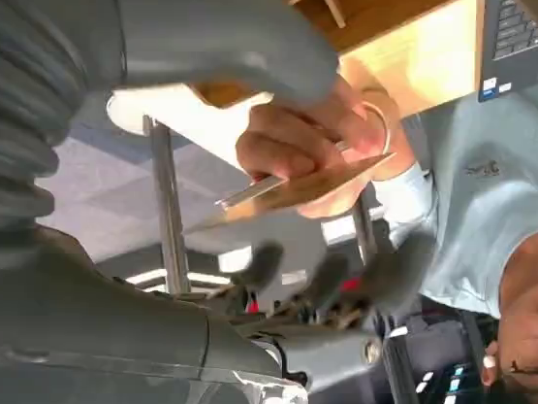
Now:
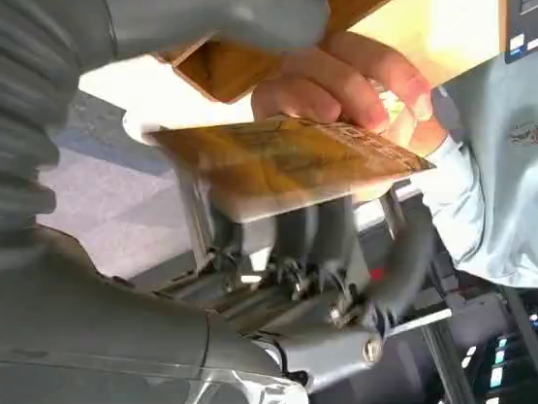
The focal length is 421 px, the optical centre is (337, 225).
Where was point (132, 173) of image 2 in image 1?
[109, 159]
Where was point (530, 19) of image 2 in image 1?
[502, 66]
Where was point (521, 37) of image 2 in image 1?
[493, 80]
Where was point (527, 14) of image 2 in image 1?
[500, 60]
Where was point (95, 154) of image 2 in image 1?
[74, 136]
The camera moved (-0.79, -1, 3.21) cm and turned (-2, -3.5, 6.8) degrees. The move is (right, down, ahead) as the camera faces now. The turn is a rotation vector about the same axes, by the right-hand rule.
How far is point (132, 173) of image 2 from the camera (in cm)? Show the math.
Same point in image 1: (109, 159)
Lens distortion: small
Without the rotation = (109, 159) rotated by (2, 3.5, -6.8) degrees = (133, 171)
Shift in y = 171 - 173 = -2 px, too small to triangulate
Depth by eye ≈ 194.8 cm
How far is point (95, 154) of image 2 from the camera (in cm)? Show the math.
Same point in image 1: (74, 136)
Lens distortion: small
Without the rotation = (74, 136) rotated by (2, 3.5, -6.8) degrees = (98, 154)
Shift in x = 98 - 95 = 3 px, too small to triangulate
Depth by eye ≈ 174.7 cm
